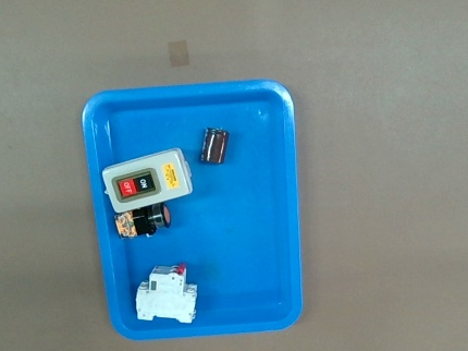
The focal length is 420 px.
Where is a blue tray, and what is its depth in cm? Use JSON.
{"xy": [232, 231], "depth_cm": 58.4}
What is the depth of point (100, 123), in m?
0.53
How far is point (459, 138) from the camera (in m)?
0.56
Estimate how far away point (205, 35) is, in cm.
52.8
